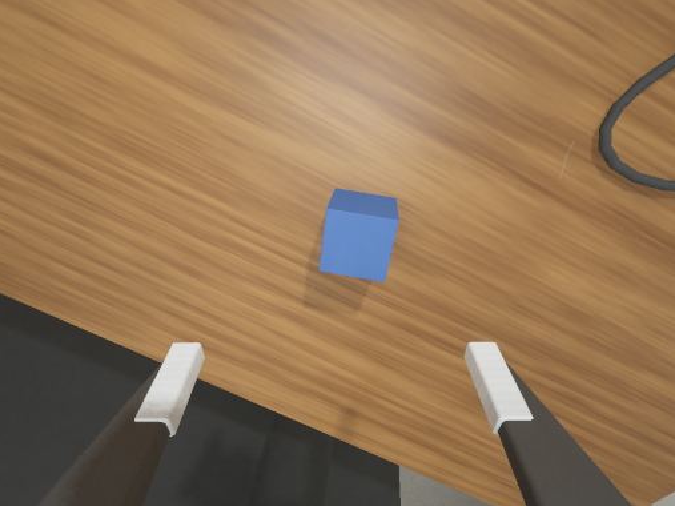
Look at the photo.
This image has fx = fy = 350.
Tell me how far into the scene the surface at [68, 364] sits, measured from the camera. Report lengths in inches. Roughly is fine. 22 in
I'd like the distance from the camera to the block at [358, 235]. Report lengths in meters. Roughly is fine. 0.18 m
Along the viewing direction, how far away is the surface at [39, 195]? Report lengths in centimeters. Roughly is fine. 23 cm
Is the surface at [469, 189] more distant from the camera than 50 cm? No
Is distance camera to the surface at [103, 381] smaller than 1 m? Yes
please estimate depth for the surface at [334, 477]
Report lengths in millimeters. 618 mm
